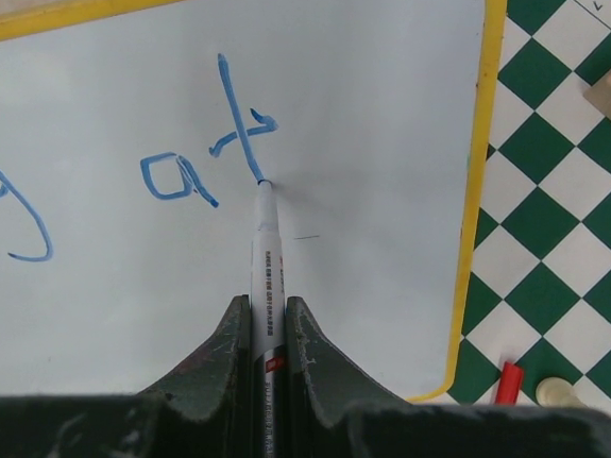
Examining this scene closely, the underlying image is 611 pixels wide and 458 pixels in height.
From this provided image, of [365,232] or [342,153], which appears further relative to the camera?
[365,232]

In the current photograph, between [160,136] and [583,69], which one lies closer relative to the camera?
[160,136]

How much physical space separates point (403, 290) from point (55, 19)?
0.18 meters

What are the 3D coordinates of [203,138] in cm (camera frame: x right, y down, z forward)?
(-3.6, -3.1, 15.9)

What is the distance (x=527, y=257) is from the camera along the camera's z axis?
1.060 feet

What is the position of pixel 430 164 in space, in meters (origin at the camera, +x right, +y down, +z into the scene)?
(0.045, -0.023, 0.169)

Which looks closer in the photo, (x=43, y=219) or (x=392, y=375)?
(x=43, y=219)

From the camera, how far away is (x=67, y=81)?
0.468ft

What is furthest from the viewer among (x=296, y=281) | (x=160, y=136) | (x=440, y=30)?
(x=296, y=281)

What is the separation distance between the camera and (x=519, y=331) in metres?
0.32

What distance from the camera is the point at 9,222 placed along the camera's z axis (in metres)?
0.18

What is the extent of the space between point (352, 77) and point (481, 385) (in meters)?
0.26

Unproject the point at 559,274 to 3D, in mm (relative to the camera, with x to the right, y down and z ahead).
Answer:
(174, 32, 320)

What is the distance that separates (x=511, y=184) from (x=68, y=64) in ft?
0.94

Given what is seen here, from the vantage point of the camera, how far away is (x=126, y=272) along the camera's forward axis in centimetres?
21.0

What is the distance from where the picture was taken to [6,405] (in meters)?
0.03

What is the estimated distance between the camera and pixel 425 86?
148 millimetres

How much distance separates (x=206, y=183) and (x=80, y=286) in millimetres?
95

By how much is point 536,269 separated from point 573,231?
0.04 metres

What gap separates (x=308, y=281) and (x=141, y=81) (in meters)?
0.11

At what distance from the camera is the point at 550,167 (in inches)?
12.81

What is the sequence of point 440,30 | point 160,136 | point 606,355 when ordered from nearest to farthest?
point 440,30, point 160,136, point 606,355

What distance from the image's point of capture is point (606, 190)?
320mm
